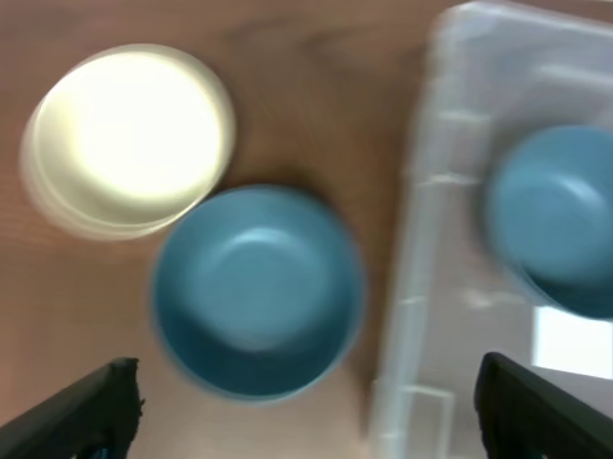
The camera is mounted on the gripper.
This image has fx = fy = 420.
If the blue bowl at (258, 298) were picked up and set down at the container at (542, 69), which way would it have moved across the image: left or right?
right
To land on the container at (542, 69), should the blue bowl at (258, 298) move up or down on screen?
up
Does moving the gripper forward 20 cm result in the fingertips passing the container at (542, 69)?
no
